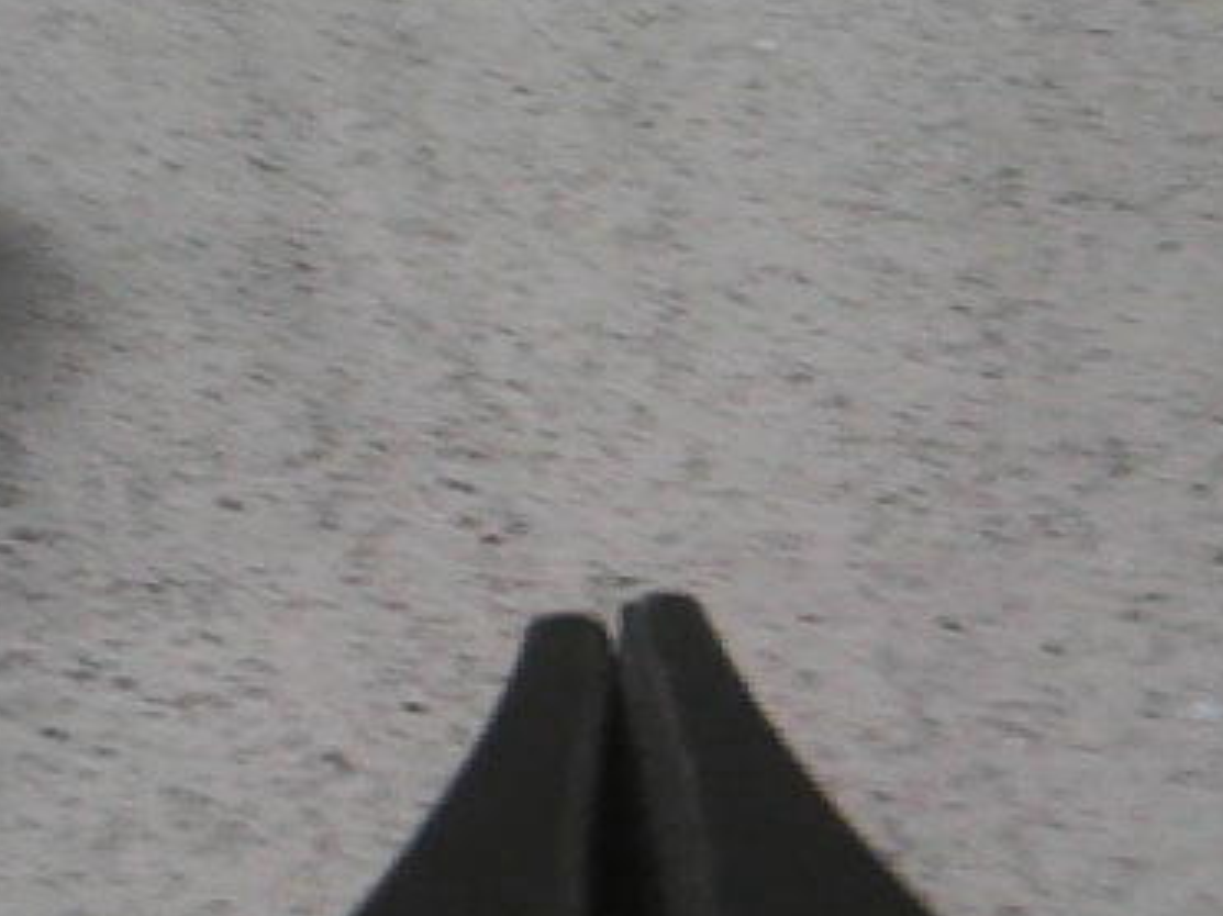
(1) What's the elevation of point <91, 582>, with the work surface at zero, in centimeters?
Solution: 0.0 cm
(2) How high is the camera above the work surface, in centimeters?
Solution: 17.9 cm
